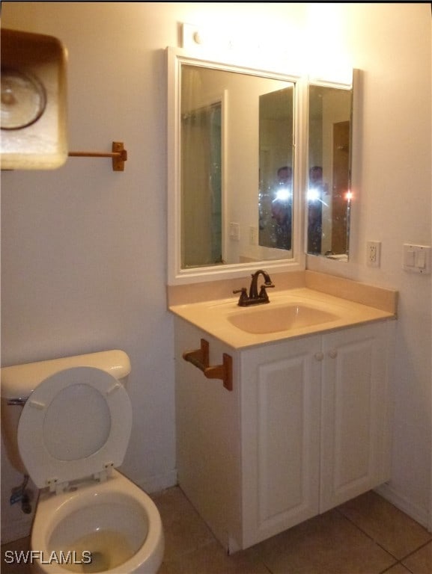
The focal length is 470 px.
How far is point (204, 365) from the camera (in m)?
1.581
